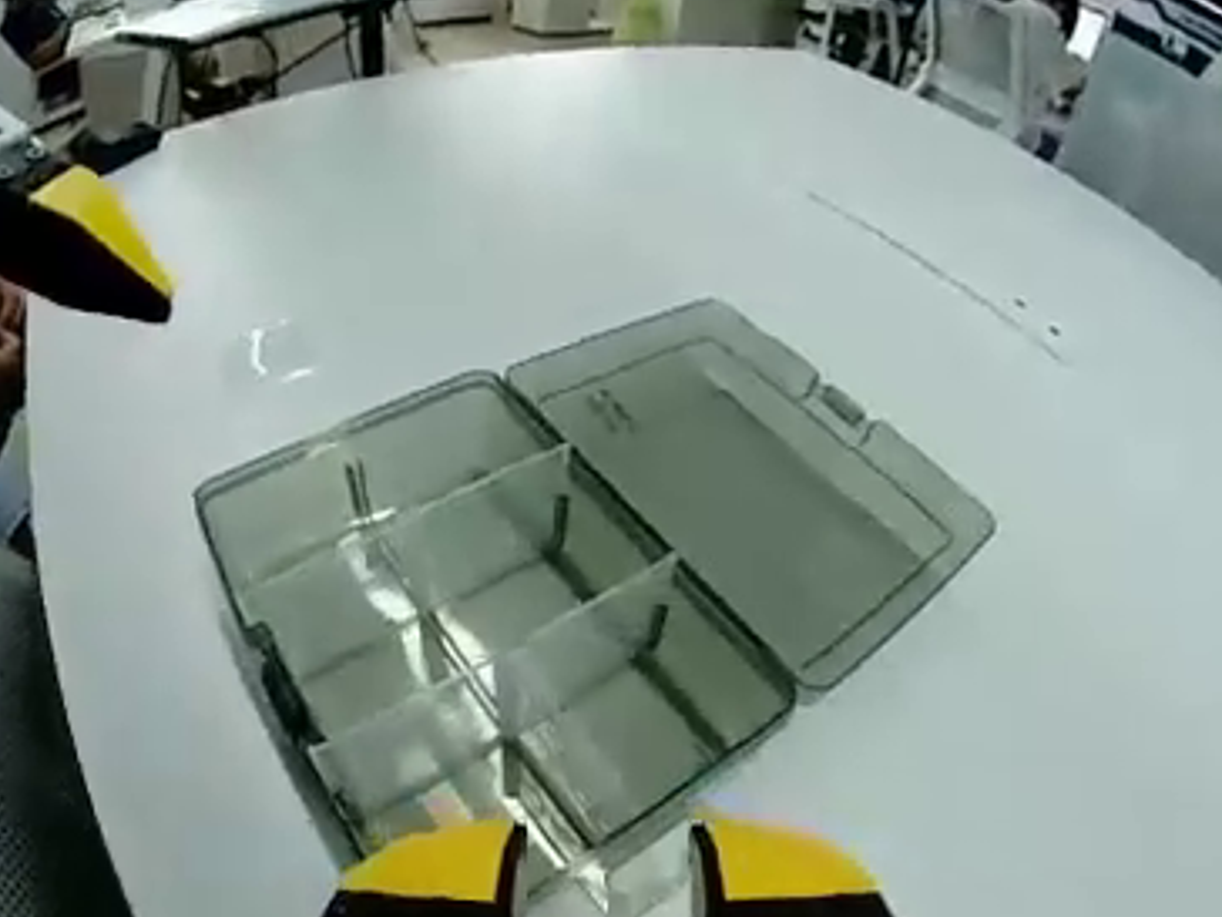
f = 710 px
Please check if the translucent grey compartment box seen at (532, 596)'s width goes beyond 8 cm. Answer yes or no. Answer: yes
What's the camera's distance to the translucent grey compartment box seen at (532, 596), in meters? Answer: 0.247 m
